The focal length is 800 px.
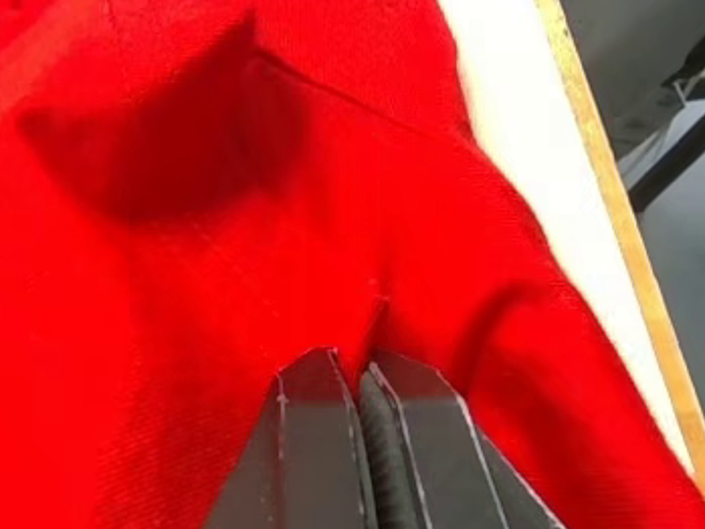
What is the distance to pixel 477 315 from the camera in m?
0.10

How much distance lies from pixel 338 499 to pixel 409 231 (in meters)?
0.05

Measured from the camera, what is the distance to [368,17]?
12.3cm

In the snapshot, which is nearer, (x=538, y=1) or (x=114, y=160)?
(x=114, y=160)

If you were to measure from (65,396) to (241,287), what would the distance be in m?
0.03

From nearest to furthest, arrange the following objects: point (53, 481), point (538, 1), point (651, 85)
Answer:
point (53, 481)
point (538, 1)
point (651, 85)

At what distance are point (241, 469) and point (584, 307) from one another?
0.159 feet

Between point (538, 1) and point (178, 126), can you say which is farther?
point (538, 1)

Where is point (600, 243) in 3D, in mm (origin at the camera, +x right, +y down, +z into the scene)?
(35, -3, 117)

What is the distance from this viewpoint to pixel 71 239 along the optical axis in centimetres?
9.6

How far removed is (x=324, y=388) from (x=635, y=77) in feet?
1.17

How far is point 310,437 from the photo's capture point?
2.86 inches

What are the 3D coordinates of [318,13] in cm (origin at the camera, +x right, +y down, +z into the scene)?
(-0.5, -3.7, 12.0)

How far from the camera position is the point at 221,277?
0.10m

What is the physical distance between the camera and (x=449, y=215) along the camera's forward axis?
0.348 ft

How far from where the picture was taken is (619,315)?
0.364 feet

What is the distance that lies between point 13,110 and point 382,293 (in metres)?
0.05

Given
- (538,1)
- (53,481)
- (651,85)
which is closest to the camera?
(53,481)

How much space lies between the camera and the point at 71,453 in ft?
0.27

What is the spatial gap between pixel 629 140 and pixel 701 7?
0.09 m

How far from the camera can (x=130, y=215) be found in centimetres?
10.1

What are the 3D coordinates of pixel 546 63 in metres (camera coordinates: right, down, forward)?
(0.031, -0.032, 0.134)

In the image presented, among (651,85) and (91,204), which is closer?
(91,204)
